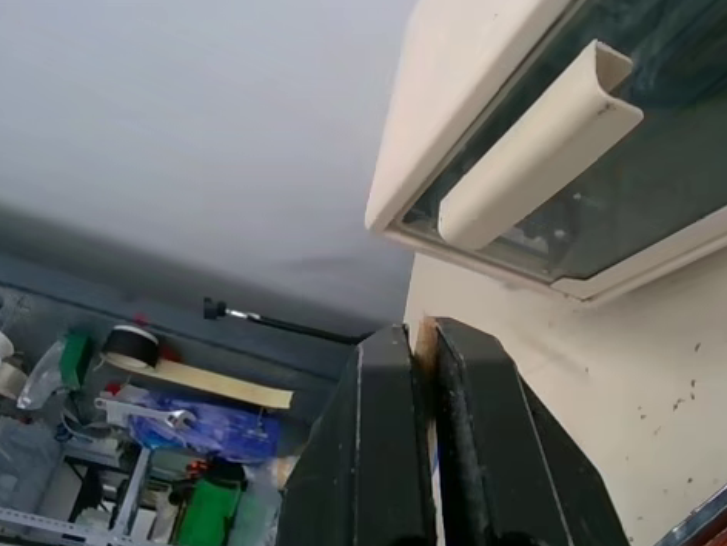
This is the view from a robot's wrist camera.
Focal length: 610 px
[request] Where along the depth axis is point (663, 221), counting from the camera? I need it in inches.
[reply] 12.6
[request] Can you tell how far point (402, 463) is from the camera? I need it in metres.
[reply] 0.064
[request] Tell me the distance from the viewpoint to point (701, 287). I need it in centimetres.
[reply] 34.4
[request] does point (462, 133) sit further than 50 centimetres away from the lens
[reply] No
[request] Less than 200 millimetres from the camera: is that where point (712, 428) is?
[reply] No
